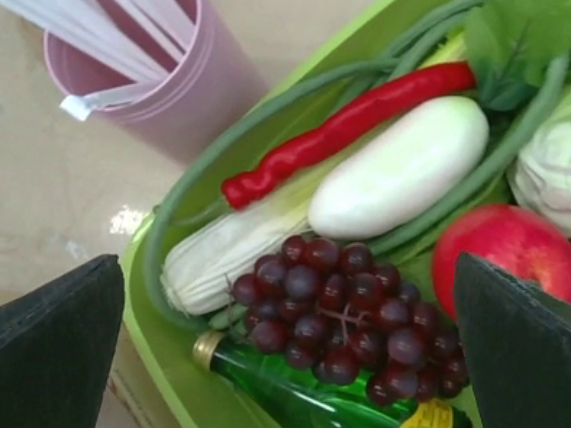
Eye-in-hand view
Camera view: the pink cup left or right of the gripper?
A: right
B: left
-> B: left
Must the end effector translate rightward to align with the red fruit near (x=509, y=235)?
A: No
B: Yes
-> B: Yes
How deep is the pink cup relative to the fingertips, in the gripper's pointing direction?
A: 0.581 meters
B: 0.288 meters
C: 0.409 meters
D: 0.203 meters
-> D: 0.203 meters
Depth to the red fruit near (x=509, y=235), please.
A: 0.301 meters
B: 0.164 meters
C: 0.550 meters
D: 1.007 meters
-> A: 0.301 meters
